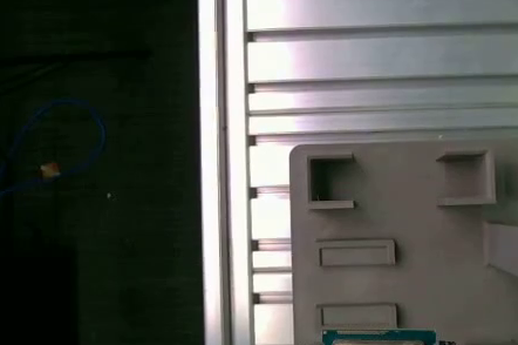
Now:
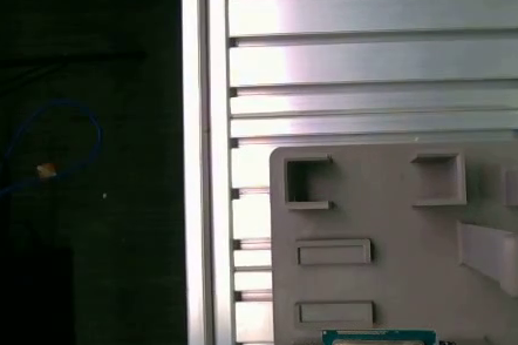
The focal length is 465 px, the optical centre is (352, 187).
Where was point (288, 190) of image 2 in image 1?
[311, 189]
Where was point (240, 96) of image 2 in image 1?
[258, 93]
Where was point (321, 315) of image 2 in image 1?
[343, 318]
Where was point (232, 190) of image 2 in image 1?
[250, 189]
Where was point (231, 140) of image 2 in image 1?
[249, 137]
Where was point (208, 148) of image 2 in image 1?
[225, 146]
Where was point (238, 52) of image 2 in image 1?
[256, 47]
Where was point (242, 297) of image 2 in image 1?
[260, 299]
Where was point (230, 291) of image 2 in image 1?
[248, 293]
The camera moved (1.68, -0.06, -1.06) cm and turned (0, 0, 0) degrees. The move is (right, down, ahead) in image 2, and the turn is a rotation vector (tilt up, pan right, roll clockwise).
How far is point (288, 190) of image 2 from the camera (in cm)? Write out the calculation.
In image 1: (311, 189)
Lens distortion: small
Without the rotation = (311, 189) rotated by (0, 0, 0) degrees = (311, 189)
Parallax in x = 311 - 288 = 23 px
Pixels from centre = 311 - 352 = -41 px
Depth = (focal length * move right - pixels from centre * move ahead) / parallax = (465 * 1.68 - (-41) * (-1.06)) / 23 = (781.2 - 43.46) / 23 = 737.74 / 23 = 32.1 cm
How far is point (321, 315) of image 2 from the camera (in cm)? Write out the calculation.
In image 1: (343, 318)
Lens distortion: small
Without the rotation = (343, 318) rotated by (0, 0, 0) degrees = (343, 318)
Parallax in x = 343 - 321 = 22 px
Pixels from centre = 343 - 352 = -9 px
Depth = (focal length * move right - pixels from centre * move ahead) / parallax = (465 * 1.68 - (-9) * (-1.06)) / 22 = (781.2 - 9.54) / 22 = 771.66 / 22 = 35.1 cm
